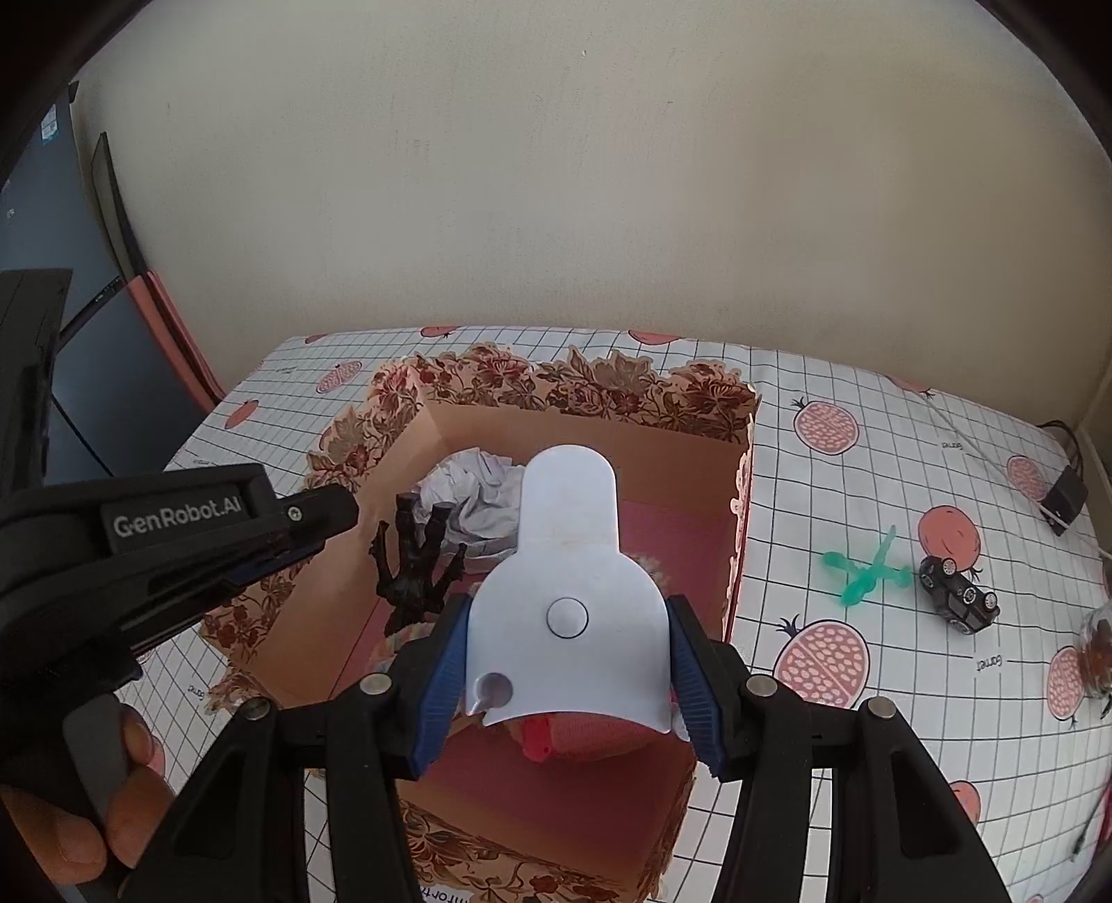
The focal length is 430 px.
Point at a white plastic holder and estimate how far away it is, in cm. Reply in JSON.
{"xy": [569, 622], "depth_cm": 10.4}
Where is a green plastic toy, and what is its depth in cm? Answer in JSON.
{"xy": [862, 575], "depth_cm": 23.0}
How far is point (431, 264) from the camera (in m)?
0.538
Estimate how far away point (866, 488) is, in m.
0.271
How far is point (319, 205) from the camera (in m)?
0.498
